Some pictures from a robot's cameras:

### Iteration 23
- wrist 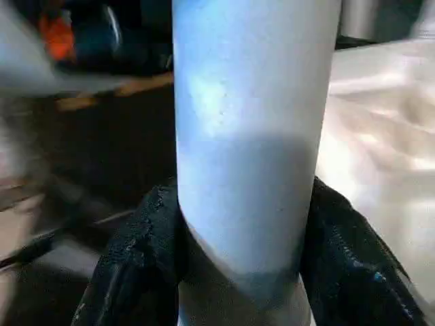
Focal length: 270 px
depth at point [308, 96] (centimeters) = 6.3
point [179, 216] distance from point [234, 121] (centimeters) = 3.5

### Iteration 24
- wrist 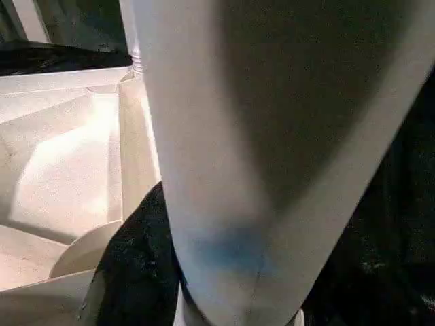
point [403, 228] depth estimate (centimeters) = 23.9

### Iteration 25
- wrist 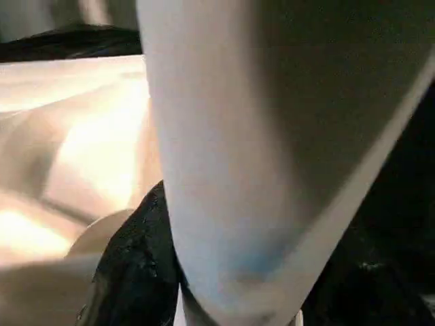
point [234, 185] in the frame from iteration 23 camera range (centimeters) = 6.6
